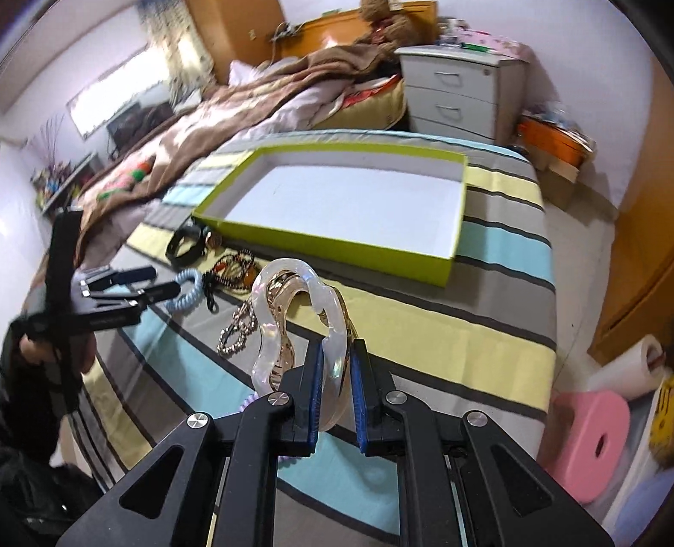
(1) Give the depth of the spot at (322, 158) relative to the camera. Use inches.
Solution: That's 12.4 in.
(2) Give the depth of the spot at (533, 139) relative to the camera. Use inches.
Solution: That's 28.2 in.
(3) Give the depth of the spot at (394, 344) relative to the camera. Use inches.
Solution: That's 6.6 in.
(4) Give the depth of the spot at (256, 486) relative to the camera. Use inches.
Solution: That's 1.6 in.
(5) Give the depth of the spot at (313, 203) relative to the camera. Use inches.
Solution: That's 10.8 in.
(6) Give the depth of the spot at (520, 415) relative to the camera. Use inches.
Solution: That's 4.6 in.
